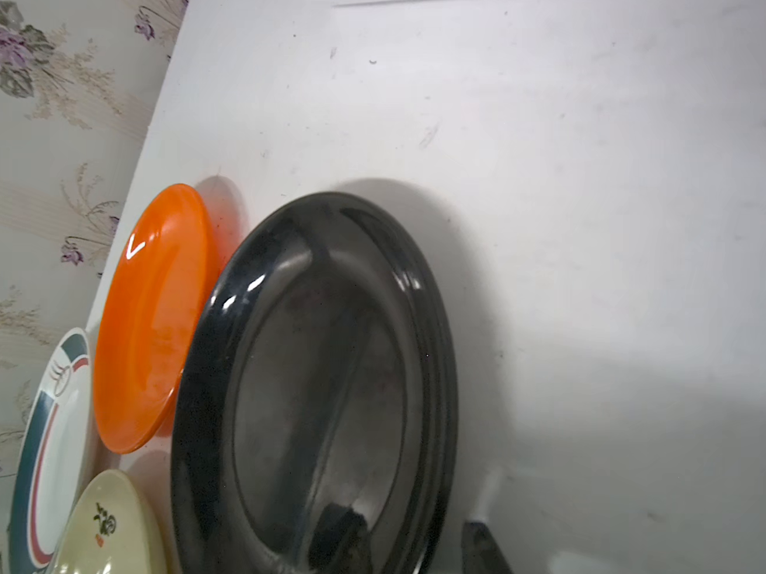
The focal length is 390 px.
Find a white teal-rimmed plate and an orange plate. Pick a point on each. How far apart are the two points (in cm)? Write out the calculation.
White teal-rimmed plate: at (56, 454), depth ≈ 32.7 cm
Orange plate: at (169, 267), depth ≈ 25.0 cm
Offset in the image plane ≈ 19.7 cm
Depth offset = 32.7 - 25.0 = 7.7 cm
Straight-line distance = sqrt(offset in the image plane^2 + depth offset^2) = sqrt(19.7^2 + 7.7^2) = 21.2 cm
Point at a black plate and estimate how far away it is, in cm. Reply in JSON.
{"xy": [317, 410], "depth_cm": 14.1}
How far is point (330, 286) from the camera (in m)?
0.144
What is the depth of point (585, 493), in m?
0.089
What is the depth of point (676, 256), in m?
0.085
